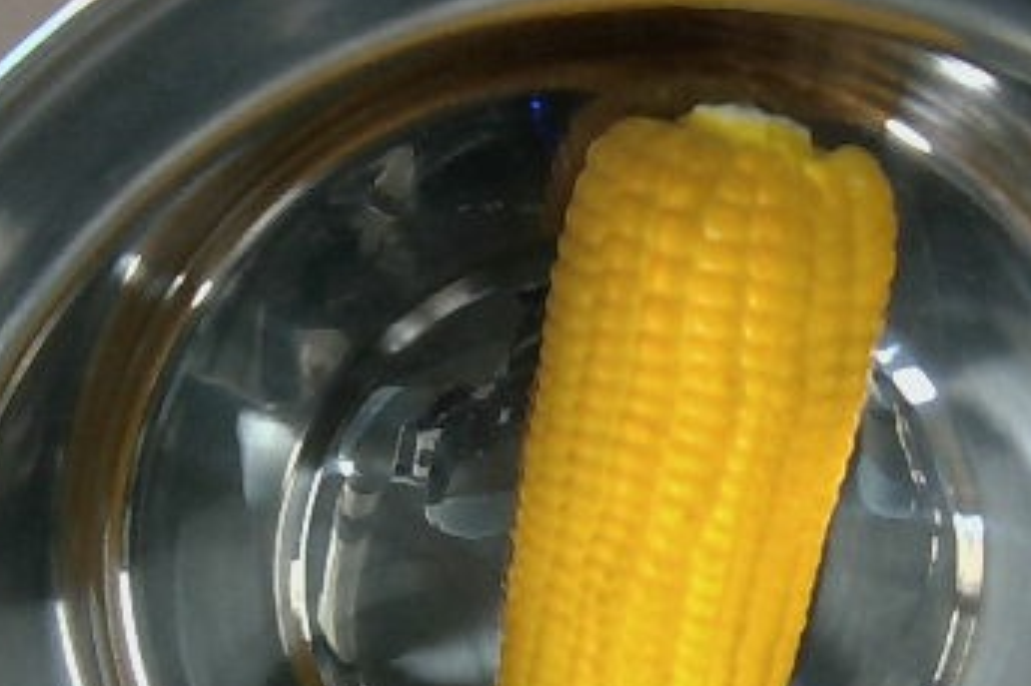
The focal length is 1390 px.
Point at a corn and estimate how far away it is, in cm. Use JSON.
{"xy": [726, 253], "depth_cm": 19.0}
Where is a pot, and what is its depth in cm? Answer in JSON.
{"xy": [106, 666], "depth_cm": 23.6}
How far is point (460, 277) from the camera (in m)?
0.25
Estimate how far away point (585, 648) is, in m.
0.21
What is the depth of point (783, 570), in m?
0.21
